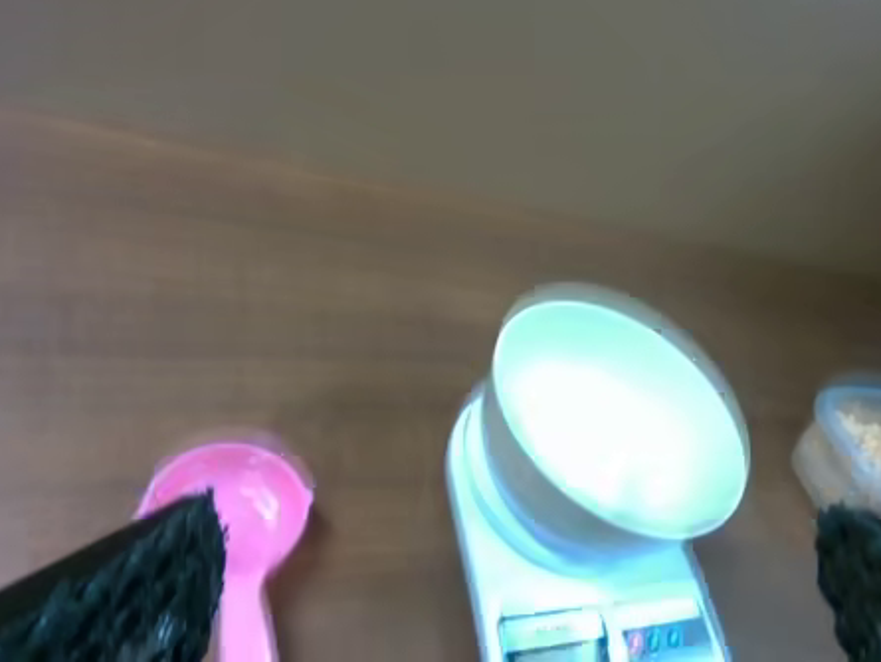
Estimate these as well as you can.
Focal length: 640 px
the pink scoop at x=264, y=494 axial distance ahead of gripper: 0.189 m
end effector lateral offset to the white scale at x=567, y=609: Right 0.018 m
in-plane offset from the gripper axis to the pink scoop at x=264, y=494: Left 0.143 m, down 0.166 m
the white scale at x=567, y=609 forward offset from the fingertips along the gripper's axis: 0.173 m
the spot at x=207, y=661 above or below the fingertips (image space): Below
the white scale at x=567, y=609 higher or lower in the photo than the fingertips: Lower
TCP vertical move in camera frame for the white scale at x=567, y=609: Down
